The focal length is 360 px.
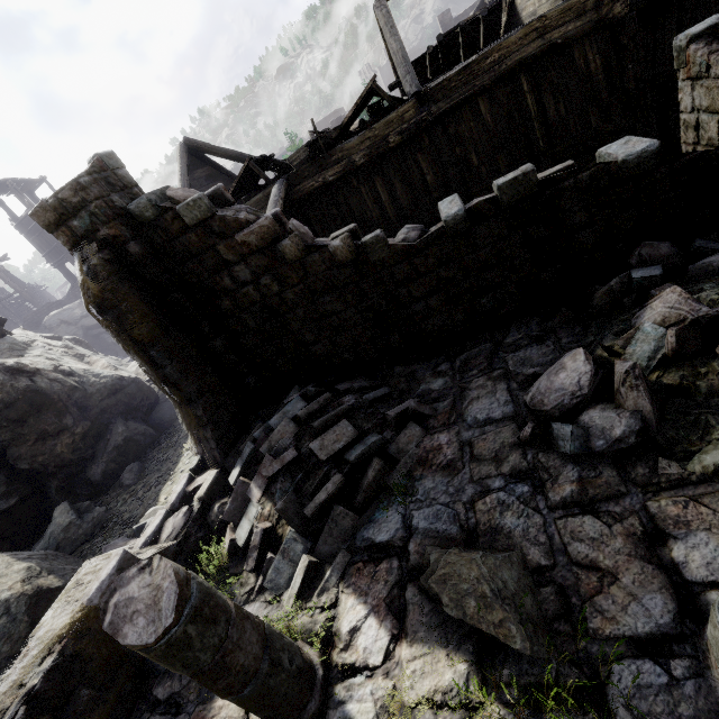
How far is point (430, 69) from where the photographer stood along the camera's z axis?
50.7 feet

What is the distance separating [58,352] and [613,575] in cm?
1670

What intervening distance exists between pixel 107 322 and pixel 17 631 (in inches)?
189

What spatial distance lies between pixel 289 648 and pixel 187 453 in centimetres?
789

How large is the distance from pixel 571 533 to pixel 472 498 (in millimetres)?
1095

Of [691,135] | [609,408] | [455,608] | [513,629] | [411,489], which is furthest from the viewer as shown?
[691,135]

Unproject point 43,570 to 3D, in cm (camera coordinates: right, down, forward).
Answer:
(-570, 379, 648)

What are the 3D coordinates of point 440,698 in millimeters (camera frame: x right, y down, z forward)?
(709, 2950, 3131)

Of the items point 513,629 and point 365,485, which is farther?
point 365,485

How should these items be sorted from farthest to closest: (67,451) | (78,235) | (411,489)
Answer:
(67,451) → (78,235) → (411,489)

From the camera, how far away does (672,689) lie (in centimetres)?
253

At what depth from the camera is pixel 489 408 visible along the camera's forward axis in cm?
532

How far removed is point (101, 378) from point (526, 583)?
41.4 feet

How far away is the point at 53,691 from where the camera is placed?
3.87 m

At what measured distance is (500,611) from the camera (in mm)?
3168

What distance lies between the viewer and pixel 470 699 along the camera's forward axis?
3.04 m

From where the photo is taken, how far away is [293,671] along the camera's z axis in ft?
11.1

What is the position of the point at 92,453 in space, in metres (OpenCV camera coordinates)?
(-7.92, 2.78, 10.67)

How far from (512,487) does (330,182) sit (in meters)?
10.2

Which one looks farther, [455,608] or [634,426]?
[634,426]

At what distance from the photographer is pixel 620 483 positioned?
144 inches

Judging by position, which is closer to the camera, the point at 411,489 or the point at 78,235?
the point at 411,489

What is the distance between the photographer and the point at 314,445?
5.50 meters
